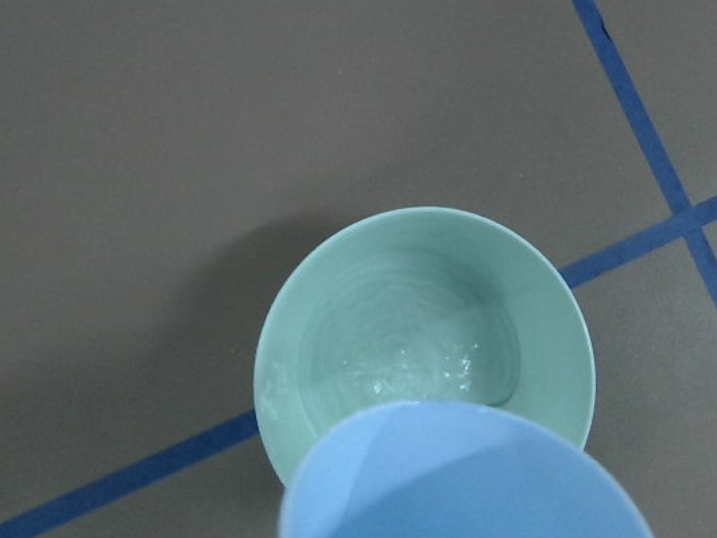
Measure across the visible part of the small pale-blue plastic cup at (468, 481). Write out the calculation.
True size ≈ 8.4 cm
Edge pixels: (293, 481), (616, 481)
Apparent size = 616 - 293 = 323 px
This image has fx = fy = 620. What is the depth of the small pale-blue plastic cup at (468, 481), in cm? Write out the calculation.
Distance = focal length × true size / apparent size = 620 × 8.4 / 323 = 16.1 cm
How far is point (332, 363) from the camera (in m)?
0.252
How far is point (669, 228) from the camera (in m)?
0.281
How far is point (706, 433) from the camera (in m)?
0.272
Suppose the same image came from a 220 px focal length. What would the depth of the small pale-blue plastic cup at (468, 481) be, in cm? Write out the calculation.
Distance = focal length × true size / apparent size = 220 × 8.4 / 323 = 5.7 cm
